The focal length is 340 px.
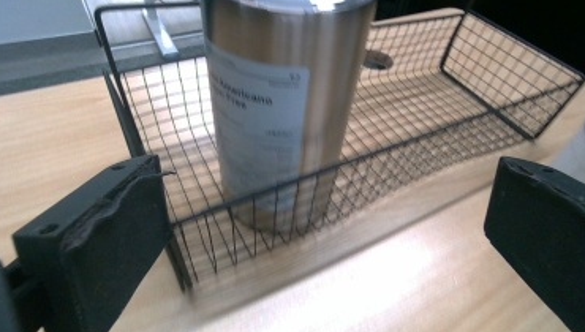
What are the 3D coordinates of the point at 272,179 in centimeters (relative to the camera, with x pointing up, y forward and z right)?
(-0.8, 21.0, -1.2)

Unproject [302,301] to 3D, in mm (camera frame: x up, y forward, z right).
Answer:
(-89, 223, 7)

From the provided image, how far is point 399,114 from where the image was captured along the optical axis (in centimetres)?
36.4

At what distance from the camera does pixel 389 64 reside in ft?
1.425

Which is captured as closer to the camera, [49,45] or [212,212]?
[212,212]

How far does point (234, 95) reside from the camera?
6.95 inches

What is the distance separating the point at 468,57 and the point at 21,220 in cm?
48.1

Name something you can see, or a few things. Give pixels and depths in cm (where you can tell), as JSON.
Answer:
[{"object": "wire basket", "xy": [350, 174]}, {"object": "steel tumbler", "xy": [286, 103], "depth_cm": 17.1}]

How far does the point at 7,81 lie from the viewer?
1.324 meters

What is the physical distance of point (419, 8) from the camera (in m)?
1.453

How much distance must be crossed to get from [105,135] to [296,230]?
0.196 m

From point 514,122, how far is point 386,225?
0.725 feet

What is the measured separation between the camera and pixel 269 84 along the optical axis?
0.164 m

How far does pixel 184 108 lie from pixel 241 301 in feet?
0.667

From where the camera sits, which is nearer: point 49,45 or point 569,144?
point 569,144

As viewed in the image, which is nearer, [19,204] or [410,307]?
[410,307]

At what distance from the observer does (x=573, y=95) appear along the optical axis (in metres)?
0.302

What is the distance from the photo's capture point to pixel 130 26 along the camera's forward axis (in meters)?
1.661
